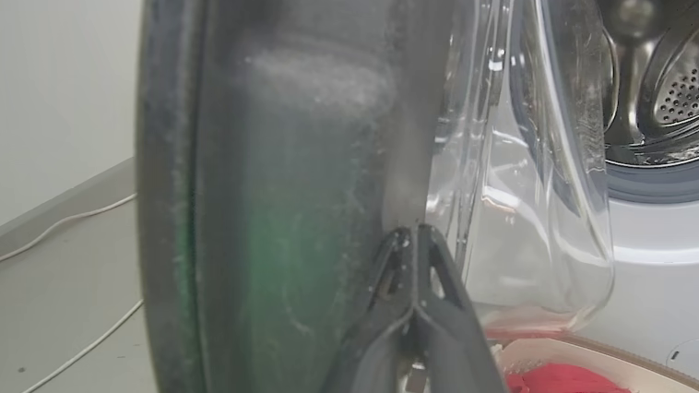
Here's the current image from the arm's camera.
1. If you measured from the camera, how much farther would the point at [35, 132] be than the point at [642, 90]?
5.7 inches.
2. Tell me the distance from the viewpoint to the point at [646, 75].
30.2 inches.
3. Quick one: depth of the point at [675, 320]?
21.8 inches.
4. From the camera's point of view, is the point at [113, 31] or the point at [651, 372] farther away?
The point at [113, 31].
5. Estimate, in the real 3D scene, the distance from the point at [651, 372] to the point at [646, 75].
21.5 inches.
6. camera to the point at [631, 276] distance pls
21.7 inches.
